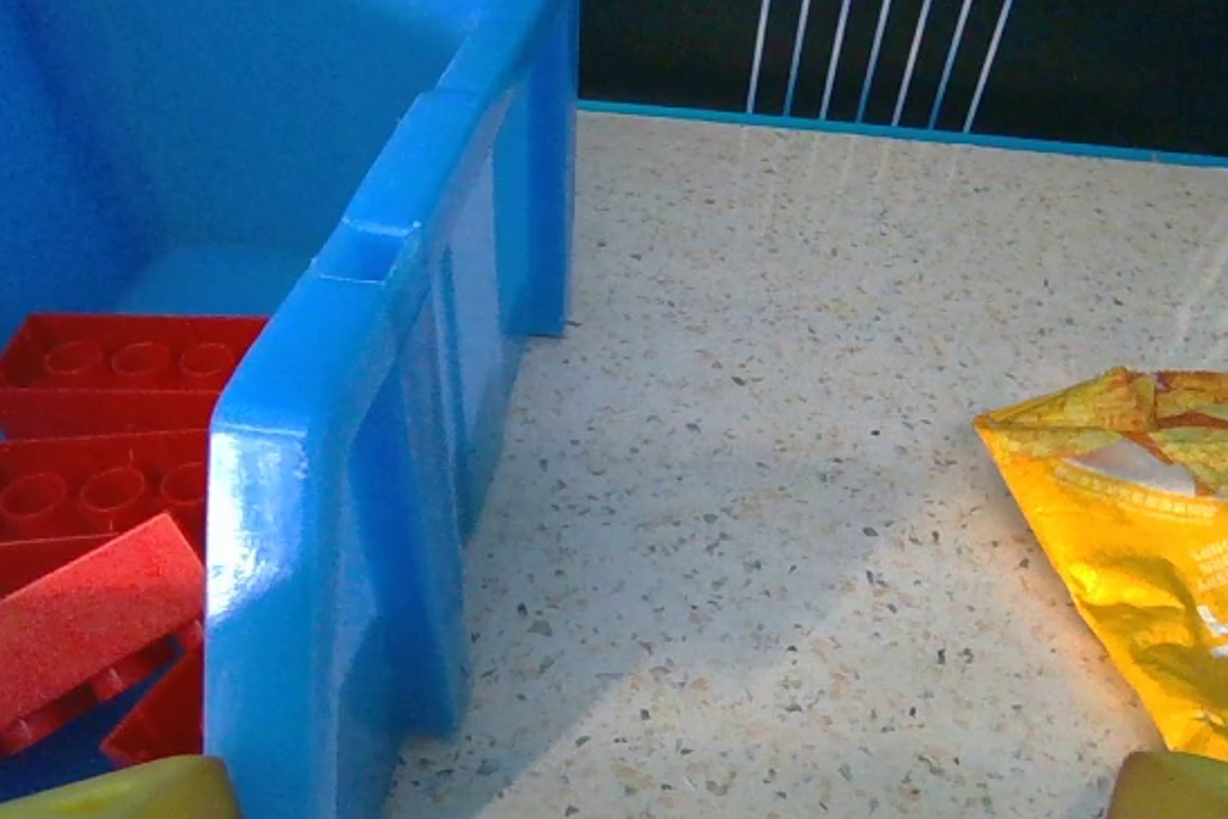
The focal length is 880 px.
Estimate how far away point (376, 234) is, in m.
0.111
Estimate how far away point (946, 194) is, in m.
0.370
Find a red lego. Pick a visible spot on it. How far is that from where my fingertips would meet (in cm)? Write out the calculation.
Where the fingertips would meet: at (672, 801), depth ≈ 9.3 cm
Red lego: at (63, 645), depth ≈ 14.7 cm
Ahead = object depth - fingertip depth = 14.7 - 9.3 = 5.4 cm
Right of the fingertips ≈ -10.2 cm
Down from the fingertips ≈ -0.6 cm
Straight-line distance = √(ahead² + right² + down²) = √(5.4² + (-10.2)² + (-0.6)²) = 11.6 cm
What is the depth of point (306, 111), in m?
0.253
